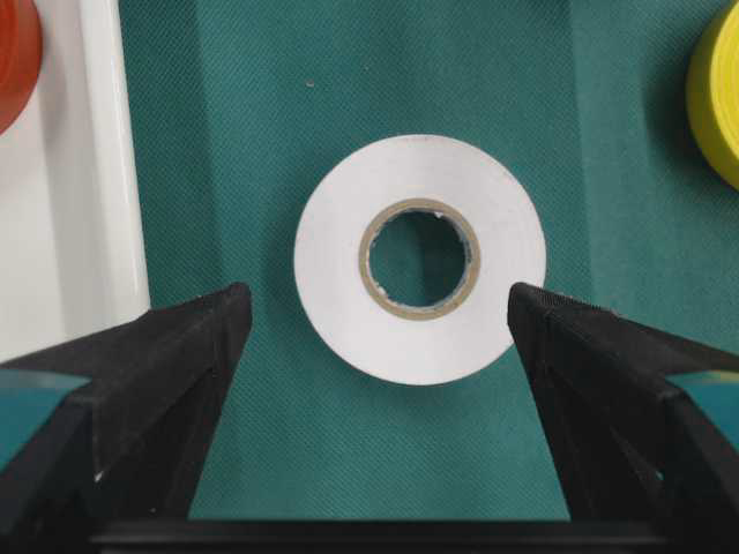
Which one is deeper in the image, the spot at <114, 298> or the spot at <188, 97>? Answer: spot at <188, 97>
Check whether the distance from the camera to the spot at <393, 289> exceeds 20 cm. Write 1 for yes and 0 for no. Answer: 1
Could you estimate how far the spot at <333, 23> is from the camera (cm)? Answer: 24.1
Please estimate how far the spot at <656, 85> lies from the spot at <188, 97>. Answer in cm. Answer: 15.3
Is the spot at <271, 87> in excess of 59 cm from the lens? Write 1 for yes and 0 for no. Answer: 0
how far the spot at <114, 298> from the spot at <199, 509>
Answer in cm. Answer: 8.4
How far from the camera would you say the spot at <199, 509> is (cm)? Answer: 24.2
